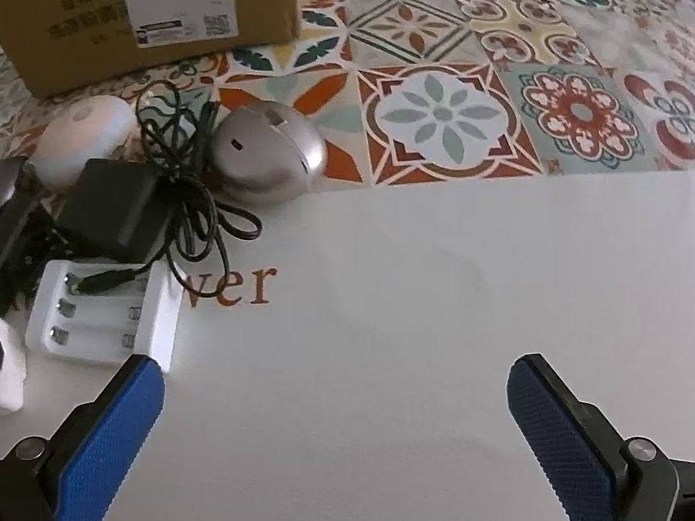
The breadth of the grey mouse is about 0.049 m.
